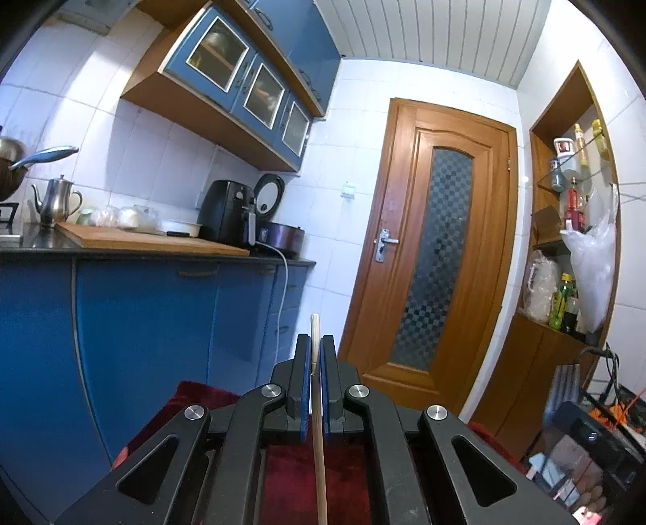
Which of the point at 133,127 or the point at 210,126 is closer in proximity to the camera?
the point at 133,127

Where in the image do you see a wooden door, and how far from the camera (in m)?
(436, 263), 1.241 m

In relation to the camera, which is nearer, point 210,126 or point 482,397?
point 210,126

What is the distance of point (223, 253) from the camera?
726mm

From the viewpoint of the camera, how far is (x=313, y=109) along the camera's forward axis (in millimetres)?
1312

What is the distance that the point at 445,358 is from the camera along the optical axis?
1.229 m

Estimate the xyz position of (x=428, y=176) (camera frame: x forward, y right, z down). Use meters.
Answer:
(1.222, 0.623, -0.560)

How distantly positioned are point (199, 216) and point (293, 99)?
0.839 metres

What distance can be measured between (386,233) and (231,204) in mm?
814

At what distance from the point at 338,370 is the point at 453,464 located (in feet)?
0.189

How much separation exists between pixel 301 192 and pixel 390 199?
1.789 feet

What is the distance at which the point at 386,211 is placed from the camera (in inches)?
51.37

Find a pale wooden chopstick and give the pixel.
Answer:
[318, 424]

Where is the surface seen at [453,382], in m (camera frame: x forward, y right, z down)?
(1.206, 0.791, 0.618)

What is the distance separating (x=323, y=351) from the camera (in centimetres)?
10.9

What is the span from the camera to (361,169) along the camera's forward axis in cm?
136.6

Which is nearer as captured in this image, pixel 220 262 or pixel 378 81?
pixel 220 262

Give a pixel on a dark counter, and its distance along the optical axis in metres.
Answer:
[162,255], 0.507 metres

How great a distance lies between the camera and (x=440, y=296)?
1.241 meters

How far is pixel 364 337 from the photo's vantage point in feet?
4.460
